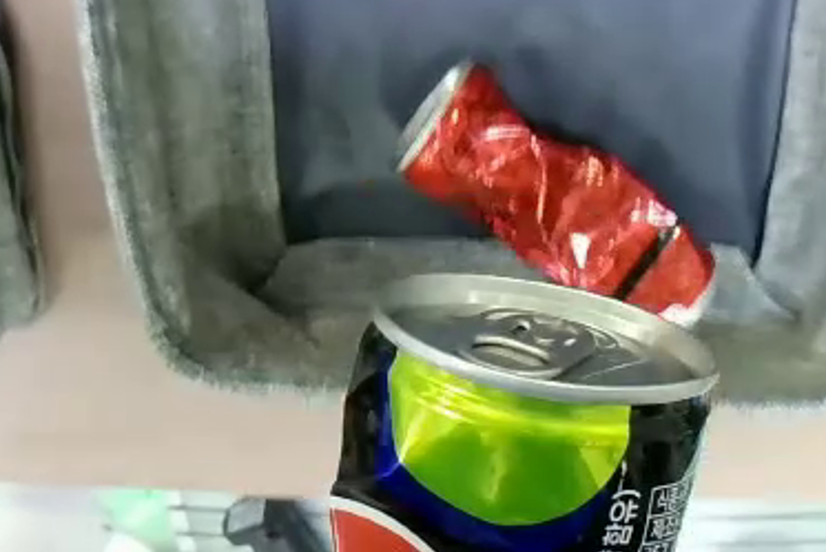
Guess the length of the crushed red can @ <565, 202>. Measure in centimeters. 13.7
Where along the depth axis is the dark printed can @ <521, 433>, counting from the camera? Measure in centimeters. 11.5
